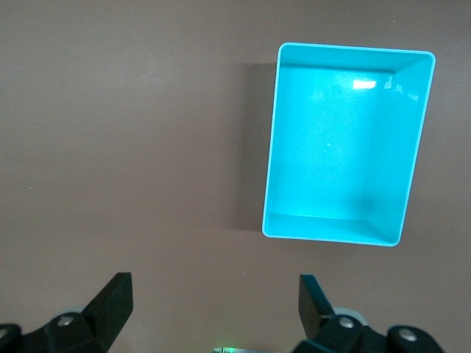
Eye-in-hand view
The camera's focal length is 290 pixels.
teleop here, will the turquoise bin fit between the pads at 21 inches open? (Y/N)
Y.
